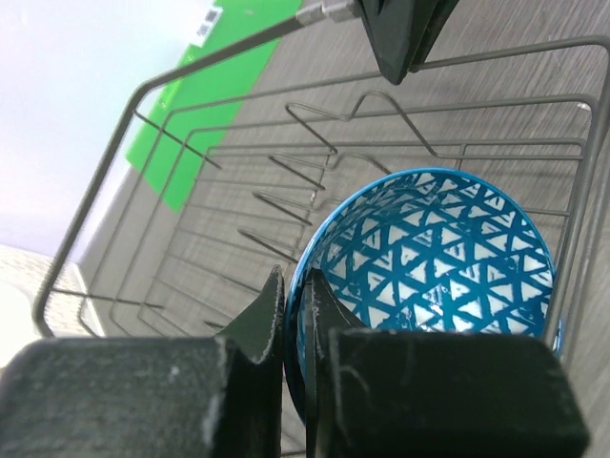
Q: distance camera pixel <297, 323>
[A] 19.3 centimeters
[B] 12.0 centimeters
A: [B]
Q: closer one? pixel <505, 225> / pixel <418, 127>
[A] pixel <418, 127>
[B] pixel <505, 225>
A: [B]
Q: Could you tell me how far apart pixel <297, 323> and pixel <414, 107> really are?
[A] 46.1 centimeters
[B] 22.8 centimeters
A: [B]
